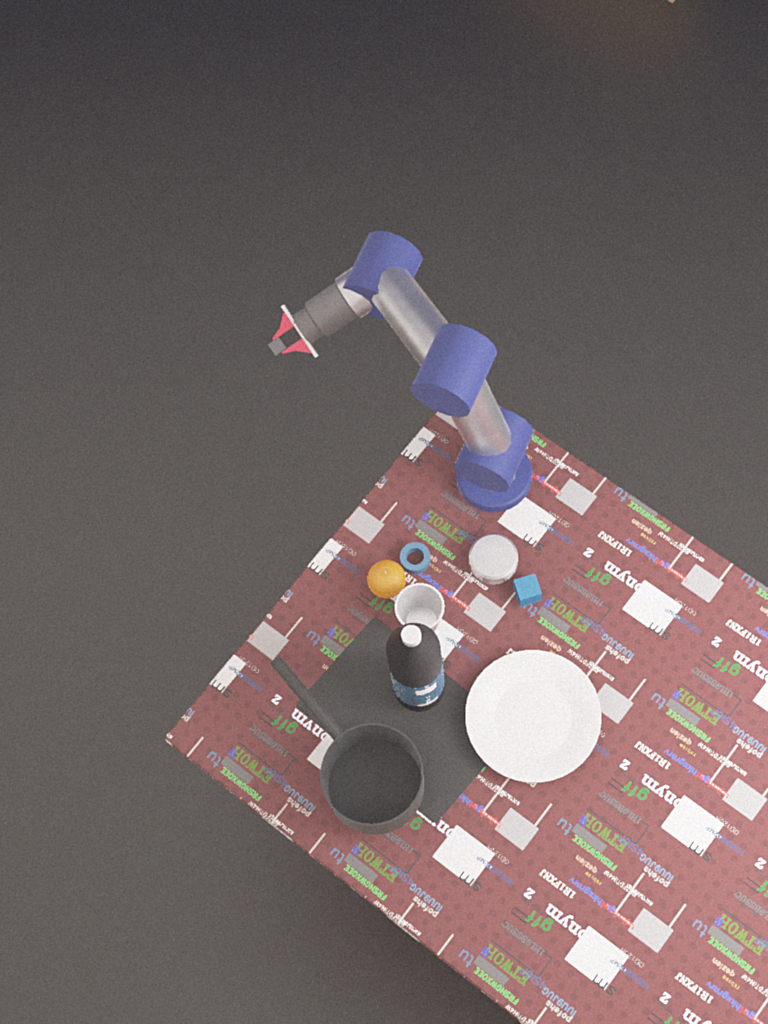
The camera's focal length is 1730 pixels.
The depth at the cube at 527,590 is ten feet.
The depth at the plate at 533,716 is ten feet.
The depth at the cup at 420,605 is ten feet.
The depth at the spot at 427,285 is fourteen feet.
The depth at the spot at 380,565 is ten feet.
The depth at the spot at 525,595 is ten feet.
The camera is separated from the spot at 486,700 by ten feet.
